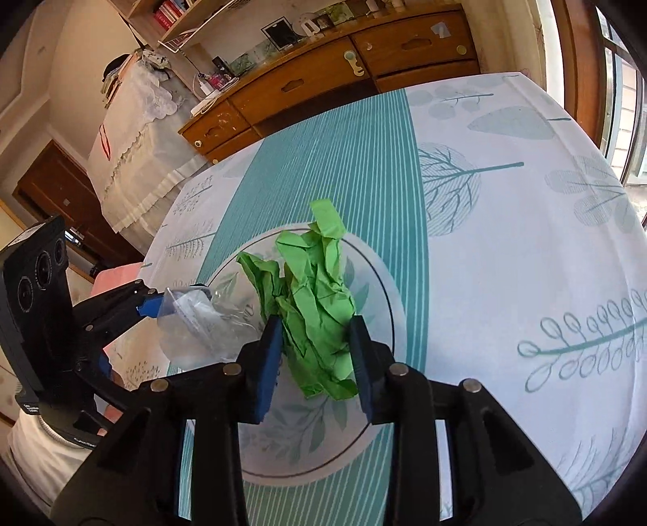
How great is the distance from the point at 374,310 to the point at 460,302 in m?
0.048

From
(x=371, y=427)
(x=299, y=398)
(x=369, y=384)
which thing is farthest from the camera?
(x=299, y=398)

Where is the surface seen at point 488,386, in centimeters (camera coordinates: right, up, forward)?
(8.0, -6.1, 8.3)

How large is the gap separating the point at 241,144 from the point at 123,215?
1338 millimetres

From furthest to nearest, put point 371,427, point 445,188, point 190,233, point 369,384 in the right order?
1. point 190,233
2. point 445,188
3. point 371,427
4. point 369,384

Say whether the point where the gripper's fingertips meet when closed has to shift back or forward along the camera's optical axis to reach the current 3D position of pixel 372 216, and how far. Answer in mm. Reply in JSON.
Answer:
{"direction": "forward", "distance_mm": 42}

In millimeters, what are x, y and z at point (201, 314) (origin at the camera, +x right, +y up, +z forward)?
(-67, -35, 131)

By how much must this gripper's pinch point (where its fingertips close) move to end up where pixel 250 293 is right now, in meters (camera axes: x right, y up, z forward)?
(-0.053, 0.005, 0.061)

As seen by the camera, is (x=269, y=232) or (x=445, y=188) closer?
(x=445, y=188)

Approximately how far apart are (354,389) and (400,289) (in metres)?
0.060

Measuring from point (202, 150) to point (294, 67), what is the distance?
0.602 metres

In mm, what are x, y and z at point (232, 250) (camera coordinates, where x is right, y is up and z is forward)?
(-83, 4, 237)

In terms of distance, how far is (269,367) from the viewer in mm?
81

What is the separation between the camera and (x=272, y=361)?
3.37 inches

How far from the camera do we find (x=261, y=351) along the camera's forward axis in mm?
83

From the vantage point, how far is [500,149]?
14.2 cm

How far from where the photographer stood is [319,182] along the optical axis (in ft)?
0.734

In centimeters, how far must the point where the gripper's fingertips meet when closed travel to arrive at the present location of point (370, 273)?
4.5

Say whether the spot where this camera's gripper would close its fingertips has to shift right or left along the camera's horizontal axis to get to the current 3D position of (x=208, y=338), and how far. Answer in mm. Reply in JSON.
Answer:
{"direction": "left", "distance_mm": 61}

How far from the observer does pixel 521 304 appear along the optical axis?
3.64 inches

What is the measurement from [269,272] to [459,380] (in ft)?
0.355

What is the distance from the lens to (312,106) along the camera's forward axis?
0.739 metres

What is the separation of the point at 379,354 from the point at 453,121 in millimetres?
214

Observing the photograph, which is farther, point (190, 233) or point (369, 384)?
point (190, 233)

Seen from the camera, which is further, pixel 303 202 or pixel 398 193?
pixel 303 202

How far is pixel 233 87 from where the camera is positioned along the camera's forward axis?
0.714m

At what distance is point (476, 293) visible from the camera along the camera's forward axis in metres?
0.110
